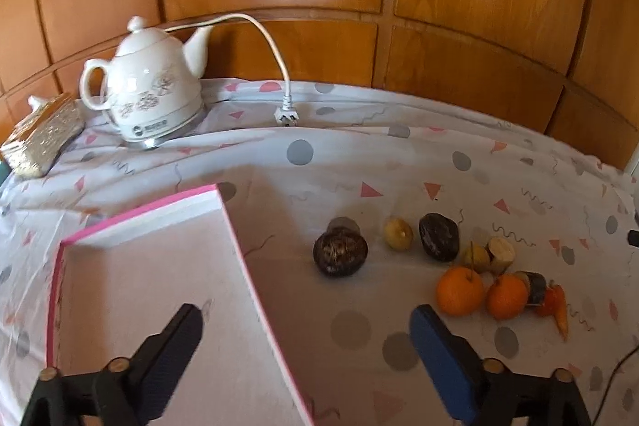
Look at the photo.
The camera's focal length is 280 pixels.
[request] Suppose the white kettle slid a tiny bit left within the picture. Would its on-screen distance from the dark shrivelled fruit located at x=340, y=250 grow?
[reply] Yes.
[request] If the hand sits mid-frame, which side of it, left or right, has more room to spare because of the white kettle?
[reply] Right.
